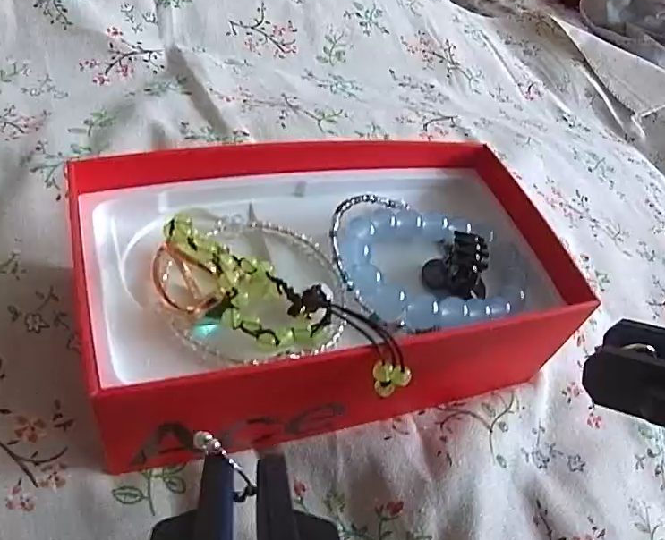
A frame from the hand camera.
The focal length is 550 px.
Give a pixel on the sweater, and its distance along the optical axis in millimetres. Can't see any sweater
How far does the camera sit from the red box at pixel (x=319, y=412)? 170 mm
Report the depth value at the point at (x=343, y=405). 171 mm
